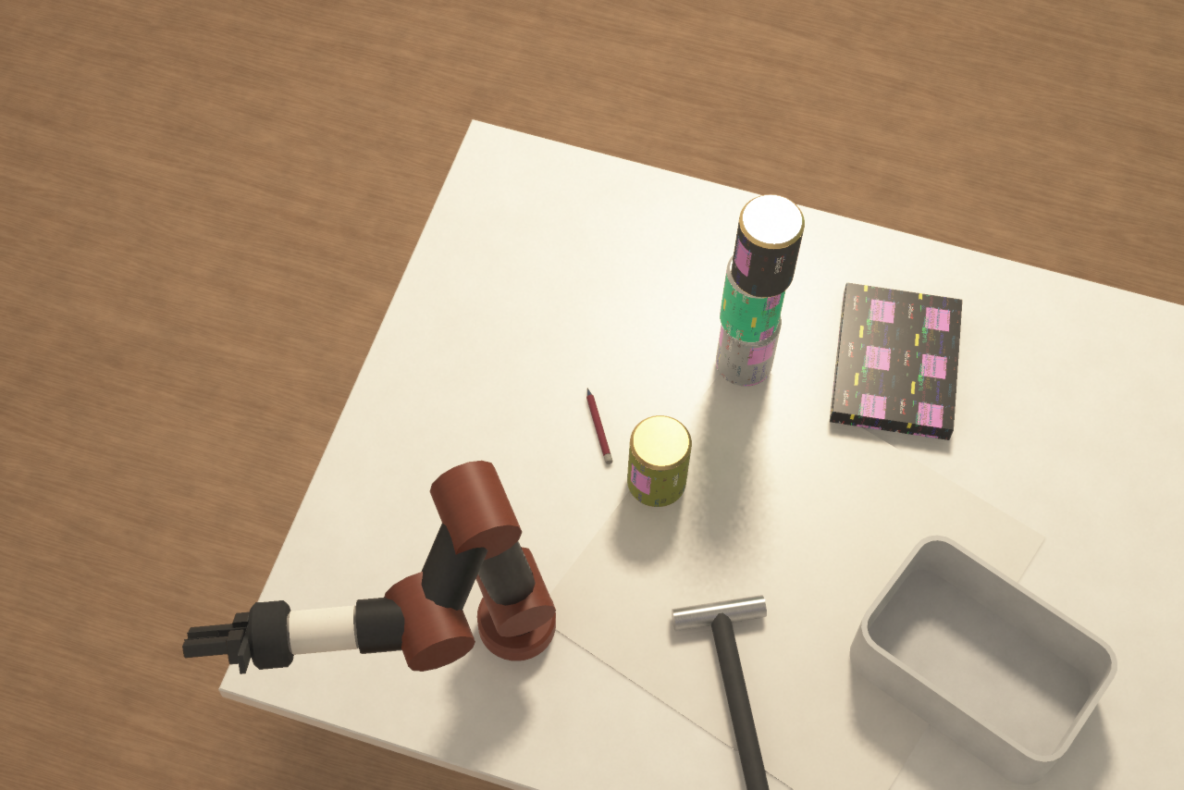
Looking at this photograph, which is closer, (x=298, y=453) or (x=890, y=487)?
(x=890, y=487)

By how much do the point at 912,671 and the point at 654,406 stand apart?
0.48m

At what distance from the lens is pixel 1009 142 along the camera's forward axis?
11.509ft

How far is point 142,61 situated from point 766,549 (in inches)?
85.47

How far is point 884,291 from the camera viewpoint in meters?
2.17

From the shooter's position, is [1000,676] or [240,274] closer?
[1000,676]

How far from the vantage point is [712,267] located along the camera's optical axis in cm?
221.6

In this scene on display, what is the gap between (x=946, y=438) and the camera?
2086 mm

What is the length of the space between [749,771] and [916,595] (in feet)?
1.01

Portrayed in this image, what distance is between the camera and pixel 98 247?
10.977ft

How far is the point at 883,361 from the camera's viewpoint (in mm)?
2114

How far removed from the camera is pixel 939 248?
88.06 inches

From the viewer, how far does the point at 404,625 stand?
5.336ft

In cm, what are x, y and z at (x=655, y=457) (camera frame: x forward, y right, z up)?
(195.0, 7.5, -7.4)

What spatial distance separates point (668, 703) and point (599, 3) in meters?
2.15

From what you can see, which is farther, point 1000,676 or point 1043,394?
point 1043,394

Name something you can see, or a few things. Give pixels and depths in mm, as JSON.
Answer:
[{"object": "bin", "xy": [982, 660], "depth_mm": 1946}, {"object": "box", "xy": [897, 361], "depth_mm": 2114}]

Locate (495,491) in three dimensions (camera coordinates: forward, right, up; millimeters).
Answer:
(1634, -96, -96)
